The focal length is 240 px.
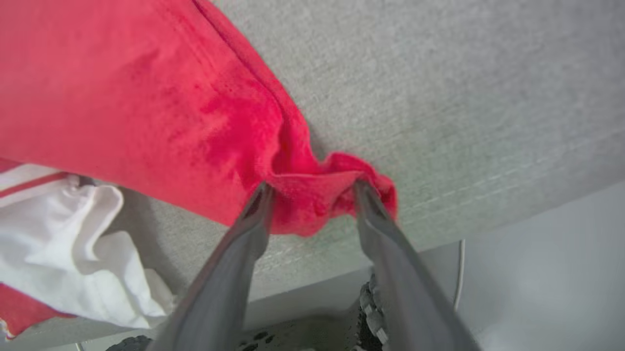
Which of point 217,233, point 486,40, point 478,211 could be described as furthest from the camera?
point 217,233

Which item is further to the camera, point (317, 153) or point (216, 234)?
point (216, 234)

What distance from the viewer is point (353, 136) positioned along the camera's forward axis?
107 millimetres

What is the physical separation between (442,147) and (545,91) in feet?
0.142

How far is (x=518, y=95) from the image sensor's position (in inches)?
3.59

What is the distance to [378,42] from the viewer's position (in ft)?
0.314

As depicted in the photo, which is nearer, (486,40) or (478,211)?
(486,40)

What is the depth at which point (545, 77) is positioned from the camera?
0.087 m

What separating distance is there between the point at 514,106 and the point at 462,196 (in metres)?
0.042

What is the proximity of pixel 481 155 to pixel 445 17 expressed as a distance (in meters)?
0.058

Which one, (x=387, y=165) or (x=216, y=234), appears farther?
(x=216, y=234)

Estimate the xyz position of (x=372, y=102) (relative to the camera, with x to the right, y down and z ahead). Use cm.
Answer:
(2.6, -3.1, 10.3)

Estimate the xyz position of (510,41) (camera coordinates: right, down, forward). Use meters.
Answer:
(0.075, -0.049, 0.085)

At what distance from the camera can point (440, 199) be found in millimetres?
109

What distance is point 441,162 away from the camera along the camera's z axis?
0.104m

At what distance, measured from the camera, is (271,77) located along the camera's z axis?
0.349 feet

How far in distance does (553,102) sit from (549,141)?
0.053 feet

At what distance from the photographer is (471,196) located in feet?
0.349

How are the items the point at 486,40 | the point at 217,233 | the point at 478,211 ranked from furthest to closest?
the point at 217,233 > the point at 478,211 > the point at 486,40

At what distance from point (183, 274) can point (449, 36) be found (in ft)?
0.615

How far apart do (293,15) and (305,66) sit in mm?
21

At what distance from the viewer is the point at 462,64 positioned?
9.1cm

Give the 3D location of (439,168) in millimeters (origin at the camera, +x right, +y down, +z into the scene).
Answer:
(57, -2, 105)
